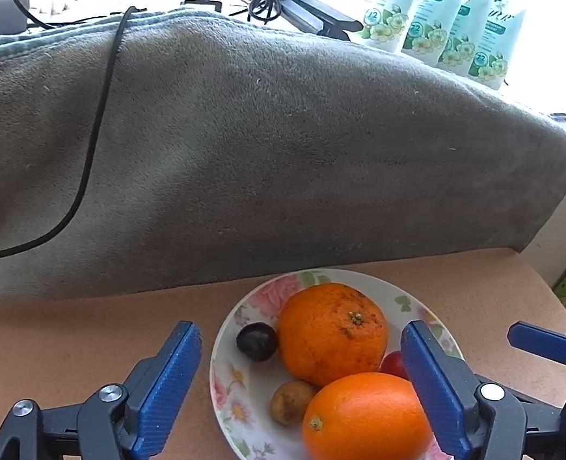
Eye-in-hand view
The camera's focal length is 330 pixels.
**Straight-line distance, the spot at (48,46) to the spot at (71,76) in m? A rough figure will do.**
~0.03 m.

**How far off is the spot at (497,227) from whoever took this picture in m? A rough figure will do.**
~0.33 m.

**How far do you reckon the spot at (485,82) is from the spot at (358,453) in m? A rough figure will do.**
~0.50 m.

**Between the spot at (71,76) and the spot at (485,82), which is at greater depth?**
The spot at (485,82).

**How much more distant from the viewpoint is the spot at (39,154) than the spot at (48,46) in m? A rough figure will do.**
~0.02 m.

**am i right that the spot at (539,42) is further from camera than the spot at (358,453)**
Yes.

